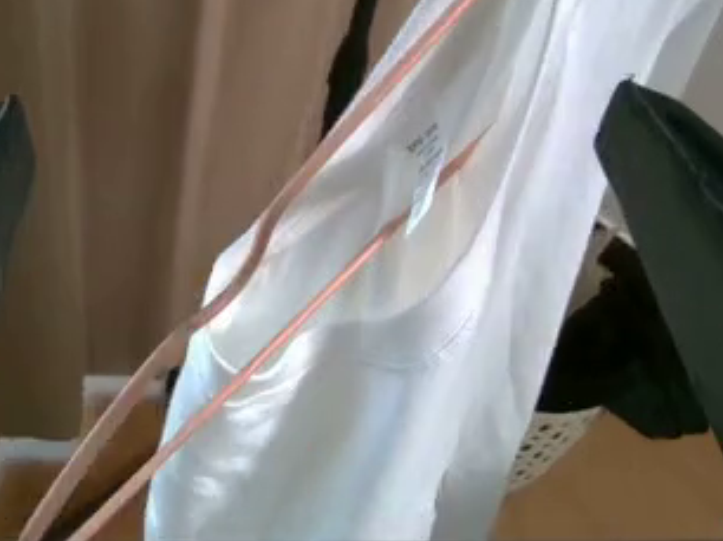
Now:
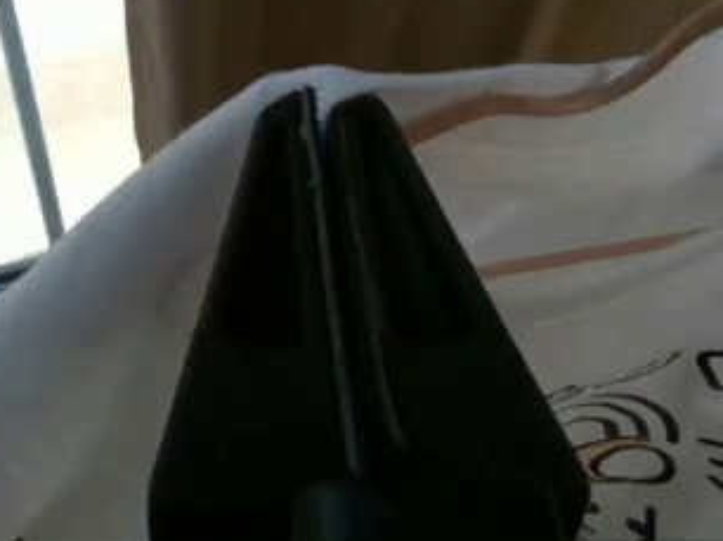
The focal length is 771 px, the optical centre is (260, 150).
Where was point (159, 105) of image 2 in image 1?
out of view
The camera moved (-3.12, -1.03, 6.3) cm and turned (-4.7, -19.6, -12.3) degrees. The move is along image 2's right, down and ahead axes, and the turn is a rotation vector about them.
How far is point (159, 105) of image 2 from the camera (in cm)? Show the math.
Match in image 1: out of view, so can't triangulate
Depth ≈ 72.5 cm
